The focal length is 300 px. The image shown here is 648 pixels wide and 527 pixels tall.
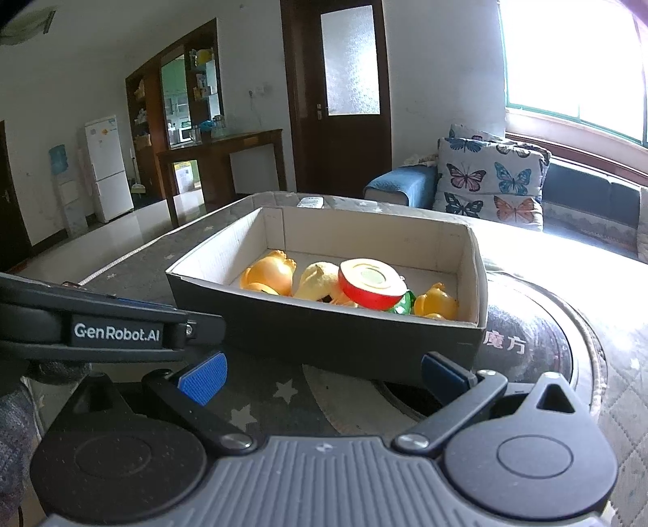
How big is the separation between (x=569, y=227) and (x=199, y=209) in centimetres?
333.6

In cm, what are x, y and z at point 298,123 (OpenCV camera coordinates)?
(-20.1, -127.0, 221.3)

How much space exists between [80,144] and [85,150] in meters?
0.189

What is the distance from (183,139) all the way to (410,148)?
10.412 ft

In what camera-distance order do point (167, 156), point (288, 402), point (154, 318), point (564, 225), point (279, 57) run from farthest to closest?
point (167, 156) → point (279, 57) → point (564, 225) → point (288, 402) → point (154, 318)

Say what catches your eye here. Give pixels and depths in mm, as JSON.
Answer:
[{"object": "round black disc", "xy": [535, 345], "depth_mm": 244}]

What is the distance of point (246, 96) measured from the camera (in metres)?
2.270

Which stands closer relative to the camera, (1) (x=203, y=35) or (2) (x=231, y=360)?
(2) (x=231, y=360)

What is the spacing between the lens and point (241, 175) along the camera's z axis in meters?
2.732

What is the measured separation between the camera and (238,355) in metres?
0.267

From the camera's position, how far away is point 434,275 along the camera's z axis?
35.5cm

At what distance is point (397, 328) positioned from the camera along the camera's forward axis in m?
0.193

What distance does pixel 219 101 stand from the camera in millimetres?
2429

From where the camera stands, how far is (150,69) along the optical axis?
2740 mm

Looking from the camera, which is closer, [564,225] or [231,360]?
[231,360]

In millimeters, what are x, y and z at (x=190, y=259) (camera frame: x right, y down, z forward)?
(-140, -22, 297)

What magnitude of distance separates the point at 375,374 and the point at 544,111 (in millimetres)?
2648

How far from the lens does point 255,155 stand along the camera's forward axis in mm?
2508
